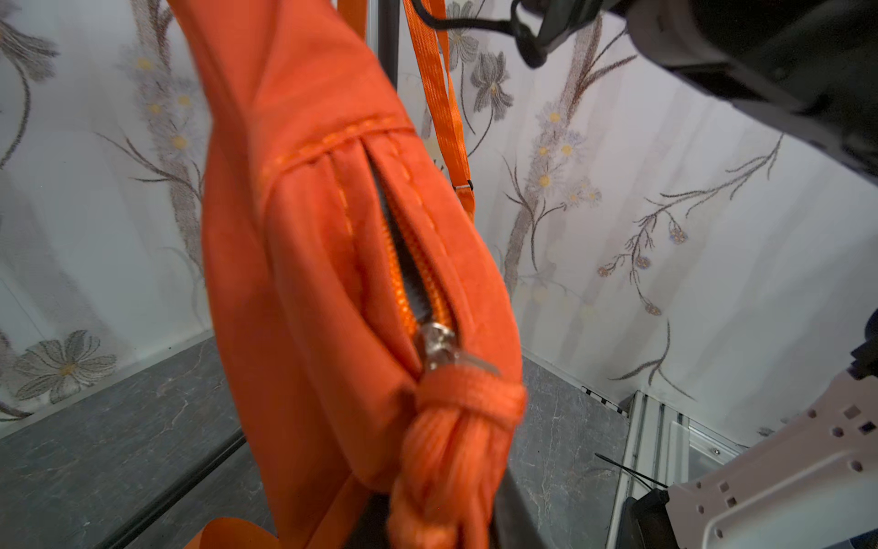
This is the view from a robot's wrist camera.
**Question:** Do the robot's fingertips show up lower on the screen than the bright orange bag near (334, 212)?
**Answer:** Yes.

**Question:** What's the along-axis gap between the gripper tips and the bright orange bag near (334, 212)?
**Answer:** Around 7mm forward.

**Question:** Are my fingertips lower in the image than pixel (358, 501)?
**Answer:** No.

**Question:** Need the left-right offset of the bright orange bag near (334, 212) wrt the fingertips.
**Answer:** Probably 26mm to the left.

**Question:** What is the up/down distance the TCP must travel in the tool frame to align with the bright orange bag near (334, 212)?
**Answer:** About 67mm up.

